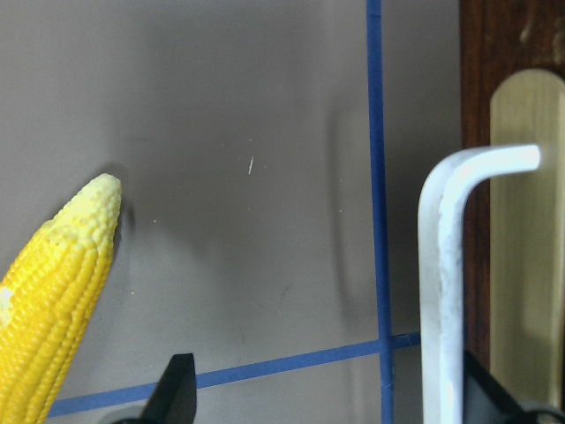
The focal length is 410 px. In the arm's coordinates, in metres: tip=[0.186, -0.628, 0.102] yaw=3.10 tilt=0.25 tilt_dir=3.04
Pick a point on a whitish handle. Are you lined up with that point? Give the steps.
Whitish handle: pixel (452, 180)
Going straight down, the gripper lands at: (265, 283)
Offset right in the image ≈ 0.031 m
Offset up in the image ≈ 0.071 m
Image right, in the arm's axes = (cos(yaw), sin(yaw)) = (cos(3.10), sin(3.10)) = (-0.999, 0.042)
Image up, in the arm's axes = (-sin(yaw), cos(yaw)) = (-0.042, -0.999)
Move = offset right * image right + offset up * image up = 0.031 * (-0.999, 0.042) + 0.071 * (-0.042, -0.999) = (-0.034, -0.070) m
New position = tip + move = (0.186, -0.628) + (-0.034, -0.070) = (0.152, -0.698) m
Distance to move = sqrt((-0.034)^2 + (-0.070)^2) = 0.078 m
Lined up (within 0.02 m)? 0.078 >= 0.02, so no
